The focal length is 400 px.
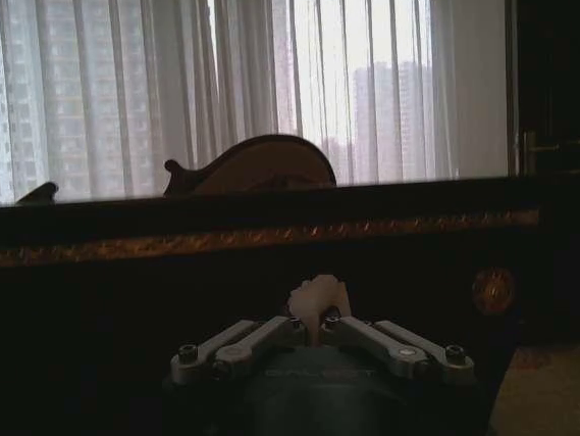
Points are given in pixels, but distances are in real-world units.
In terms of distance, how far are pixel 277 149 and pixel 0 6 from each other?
1.795 meters

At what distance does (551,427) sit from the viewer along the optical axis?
1.260 metres

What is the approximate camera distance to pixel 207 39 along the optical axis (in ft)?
8.057

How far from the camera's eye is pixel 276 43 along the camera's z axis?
2.548 metres

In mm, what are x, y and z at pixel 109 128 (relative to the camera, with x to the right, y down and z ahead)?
(-1069, -532, 2353)

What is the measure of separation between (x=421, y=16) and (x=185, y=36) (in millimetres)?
1591

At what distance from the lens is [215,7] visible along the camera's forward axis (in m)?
2.462

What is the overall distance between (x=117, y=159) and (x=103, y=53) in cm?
62.4

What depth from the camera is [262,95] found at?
2.543 metres

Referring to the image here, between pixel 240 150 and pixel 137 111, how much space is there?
869 millimetres

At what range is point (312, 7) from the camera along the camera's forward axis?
258.0cm

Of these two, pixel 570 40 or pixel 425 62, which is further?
pixel 425 62

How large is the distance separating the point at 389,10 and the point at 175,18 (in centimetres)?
140.2

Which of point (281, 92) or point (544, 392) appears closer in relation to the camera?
point (544, 392)

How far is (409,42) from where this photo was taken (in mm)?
2713

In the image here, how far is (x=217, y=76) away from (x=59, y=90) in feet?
3.003

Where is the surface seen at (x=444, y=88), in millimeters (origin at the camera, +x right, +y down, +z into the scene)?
(1081, -904, 2781)

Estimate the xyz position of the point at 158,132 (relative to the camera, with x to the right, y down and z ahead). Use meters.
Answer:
(-0.796, -0.519, 2.413)

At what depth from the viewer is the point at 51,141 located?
7.522 ft

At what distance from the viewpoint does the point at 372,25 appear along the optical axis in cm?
265.6
